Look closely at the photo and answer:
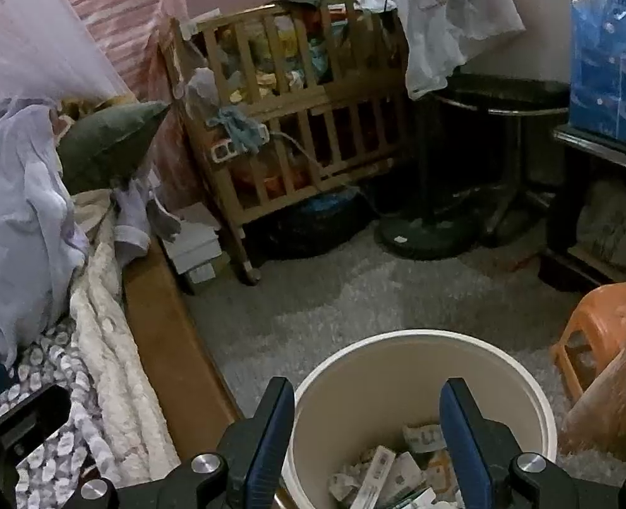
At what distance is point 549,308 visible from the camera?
0.877 meters

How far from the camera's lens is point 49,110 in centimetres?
47.5

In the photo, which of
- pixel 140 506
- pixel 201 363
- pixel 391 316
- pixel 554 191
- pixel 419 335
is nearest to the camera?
pixel 140 506

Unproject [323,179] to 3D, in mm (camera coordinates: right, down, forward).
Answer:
(30, -244, 1253)

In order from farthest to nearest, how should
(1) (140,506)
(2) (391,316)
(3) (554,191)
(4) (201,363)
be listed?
(3) (554,191) → (2) (391,316) → (4) (201,363) → (1) (140,506)

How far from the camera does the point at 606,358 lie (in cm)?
52.2

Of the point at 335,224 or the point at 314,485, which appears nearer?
the point at 314,485

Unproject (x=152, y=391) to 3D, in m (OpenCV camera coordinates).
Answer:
(-0.146, 0.117, 0.312)

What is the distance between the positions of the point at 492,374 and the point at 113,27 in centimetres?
177.2

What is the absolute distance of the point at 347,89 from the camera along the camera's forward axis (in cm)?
115.5

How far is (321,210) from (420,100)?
0.471 m

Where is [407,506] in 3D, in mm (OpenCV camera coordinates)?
(111, 314, 403)

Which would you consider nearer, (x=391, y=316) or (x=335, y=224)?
(x=391, y=316)

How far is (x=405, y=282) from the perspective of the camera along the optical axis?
1105mm

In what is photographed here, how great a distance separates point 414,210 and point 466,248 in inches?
9.58

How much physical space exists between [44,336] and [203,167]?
956 mm

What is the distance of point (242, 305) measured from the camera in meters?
1.173

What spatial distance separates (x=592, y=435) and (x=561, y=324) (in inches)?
20.46

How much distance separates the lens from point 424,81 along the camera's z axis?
91.3 cm

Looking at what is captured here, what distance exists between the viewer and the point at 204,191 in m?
1.532

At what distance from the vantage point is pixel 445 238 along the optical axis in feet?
3.879

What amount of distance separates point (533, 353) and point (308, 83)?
96.3cm

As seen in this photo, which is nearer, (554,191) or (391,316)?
(391,316)
